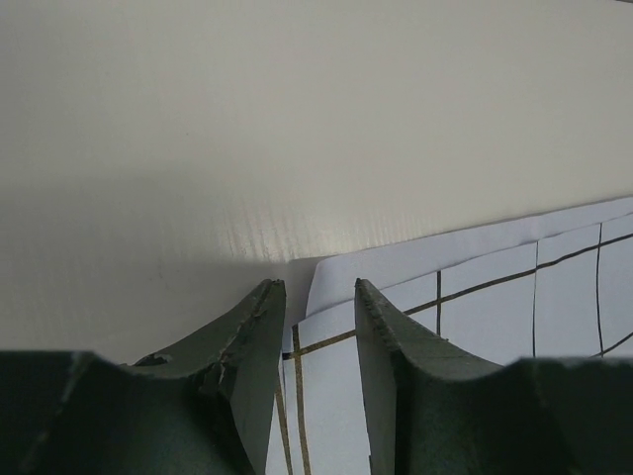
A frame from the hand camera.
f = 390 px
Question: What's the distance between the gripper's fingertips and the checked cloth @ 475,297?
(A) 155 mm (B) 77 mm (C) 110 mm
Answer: (C) 110 mm

